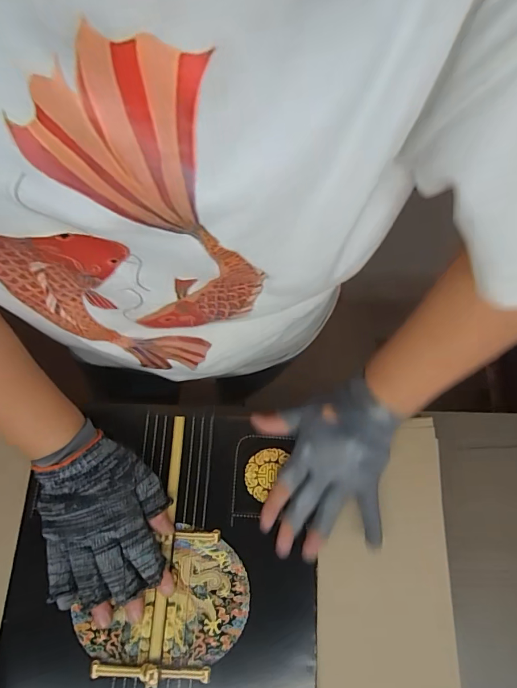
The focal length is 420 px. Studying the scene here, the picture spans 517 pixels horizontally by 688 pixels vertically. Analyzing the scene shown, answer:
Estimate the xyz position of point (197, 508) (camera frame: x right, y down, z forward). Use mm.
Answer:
(-60, 162, 390)

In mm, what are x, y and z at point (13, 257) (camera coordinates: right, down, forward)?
(-133, -44, 239)

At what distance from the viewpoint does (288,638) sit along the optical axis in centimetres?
33.6

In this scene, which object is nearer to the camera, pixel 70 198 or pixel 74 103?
pixel 74 103

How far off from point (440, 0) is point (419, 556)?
0.383 meters

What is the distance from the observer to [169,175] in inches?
7.09

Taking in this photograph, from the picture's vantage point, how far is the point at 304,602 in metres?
0.349

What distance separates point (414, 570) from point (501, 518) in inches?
6.68

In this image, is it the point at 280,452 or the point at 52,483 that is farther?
the point at 280,452

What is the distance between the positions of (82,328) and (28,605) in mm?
271

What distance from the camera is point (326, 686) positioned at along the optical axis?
321 millimetres

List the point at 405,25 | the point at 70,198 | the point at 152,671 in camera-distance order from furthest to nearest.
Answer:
the point at 152,671 → the point at 70,198 → the point at 405,25

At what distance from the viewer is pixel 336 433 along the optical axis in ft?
1.255

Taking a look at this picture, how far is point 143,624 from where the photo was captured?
0.341m

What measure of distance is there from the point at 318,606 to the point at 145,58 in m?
0.398

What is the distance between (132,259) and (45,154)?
68 mm

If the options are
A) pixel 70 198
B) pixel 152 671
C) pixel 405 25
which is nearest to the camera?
pixel 405 25

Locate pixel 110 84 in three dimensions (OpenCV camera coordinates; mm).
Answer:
(-52, -89, 164)

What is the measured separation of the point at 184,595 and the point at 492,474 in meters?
0.384

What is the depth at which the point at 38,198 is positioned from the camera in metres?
0.189

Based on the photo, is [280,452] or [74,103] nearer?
[74,103]

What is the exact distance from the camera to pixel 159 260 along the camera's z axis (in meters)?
0.243

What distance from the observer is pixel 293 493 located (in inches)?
15.04
